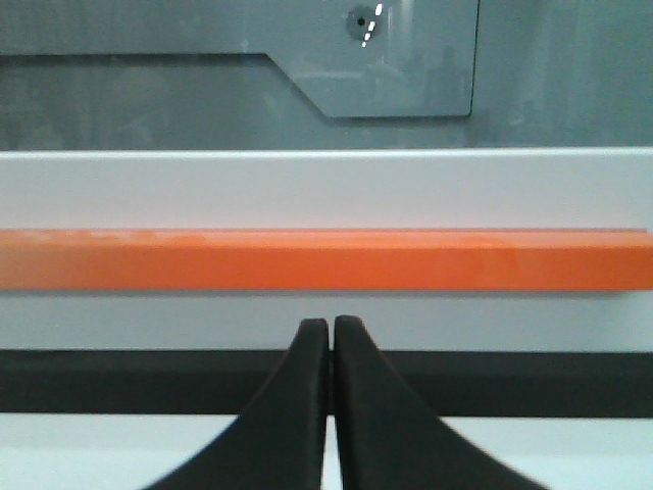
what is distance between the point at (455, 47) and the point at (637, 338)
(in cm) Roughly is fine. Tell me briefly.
About 75 centimeters, straight-line.

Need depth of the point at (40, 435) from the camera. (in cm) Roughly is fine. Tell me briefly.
Approximately 26 centimeters.

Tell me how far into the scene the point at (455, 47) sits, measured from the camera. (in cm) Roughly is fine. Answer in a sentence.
It's roughly 89 centimeters from the lens.

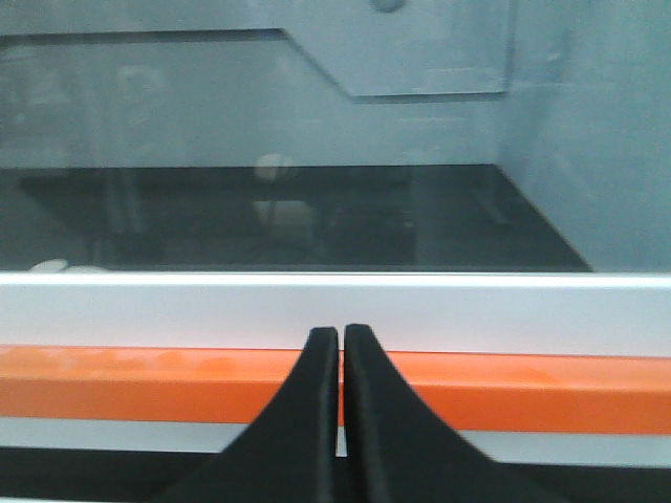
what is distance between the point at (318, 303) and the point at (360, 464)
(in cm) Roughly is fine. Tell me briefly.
About 16 centimeters, straight-line.

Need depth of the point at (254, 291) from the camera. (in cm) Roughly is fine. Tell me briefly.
Approximately 23 centimeters.

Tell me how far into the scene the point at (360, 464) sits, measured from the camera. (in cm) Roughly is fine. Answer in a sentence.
It's roughly 7 centimeters from the lens.

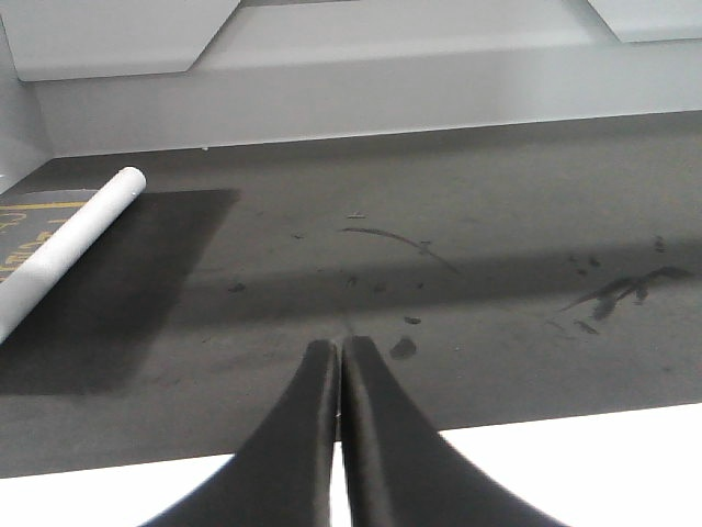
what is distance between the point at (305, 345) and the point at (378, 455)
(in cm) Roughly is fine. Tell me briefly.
About 34 centimeters, straight-line.

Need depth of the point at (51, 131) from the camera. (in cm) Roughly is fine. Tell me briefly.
Approximately 95 centimeters.

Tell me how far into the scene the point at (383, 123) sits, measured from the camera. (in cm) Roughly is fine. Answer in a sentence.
It's roughly 98 centimeters from the lens.

